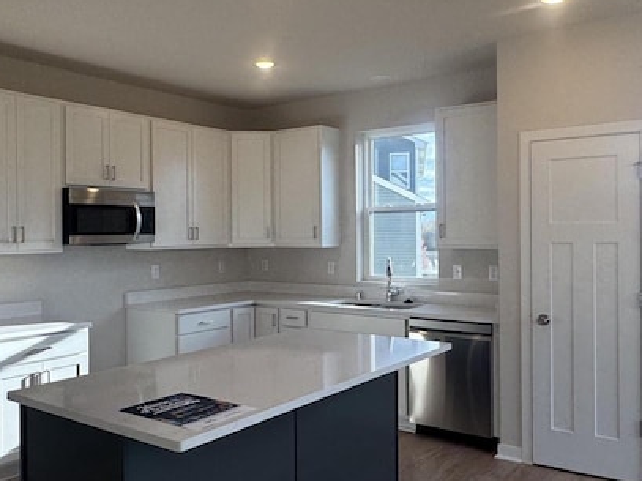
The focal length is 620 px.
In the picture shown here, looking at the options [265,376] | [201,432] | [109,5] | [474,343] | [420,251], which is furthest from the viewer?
[420,251]

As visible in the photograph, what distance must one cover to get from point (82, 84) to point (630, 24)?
366 cm

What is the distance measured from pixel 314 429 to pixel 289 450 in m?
0.19

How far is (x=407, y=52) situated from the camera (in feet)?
13.7

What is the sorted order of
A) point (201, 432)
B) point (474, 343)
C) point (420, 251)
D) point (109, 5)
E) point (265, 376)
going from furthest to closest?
point (420, 251) → point (474, 343) → point (109, 5) → point (265, 376) → point (201, 432)

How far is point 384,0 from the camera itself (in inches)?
126

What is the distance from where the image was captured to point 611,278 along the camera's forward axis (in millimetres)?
3599

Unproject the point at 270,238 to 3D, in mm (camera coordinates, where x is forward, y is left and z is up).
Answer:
(5418, 446, 14)

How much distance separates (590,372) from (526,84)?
5.74 ft

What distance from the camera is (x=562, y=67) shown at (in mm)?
3722

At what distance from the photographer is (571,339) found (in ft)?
12.2

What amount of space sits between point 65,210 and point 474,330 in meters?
2.81

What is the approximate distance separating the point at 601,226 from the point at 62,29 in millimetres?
3309

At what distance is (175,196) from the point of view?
4.89 meters

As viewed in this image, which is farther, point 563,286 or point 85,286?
point 85,286

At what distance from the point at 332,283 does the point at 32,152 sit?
2.74 meters

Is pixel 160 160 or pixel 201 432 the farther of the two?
pixel 160 160

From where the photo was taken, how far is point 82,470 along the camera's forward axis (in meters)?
2.05

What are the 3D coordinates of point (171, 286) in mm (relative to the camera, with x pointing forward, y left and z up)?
(5269, 1288, -392)

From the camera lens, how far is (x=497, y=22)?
359cm

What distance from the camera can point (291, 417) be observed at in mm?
2535

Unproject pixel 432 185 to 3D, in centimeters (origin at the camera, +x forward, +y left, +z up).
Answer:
(509, -90, 45)
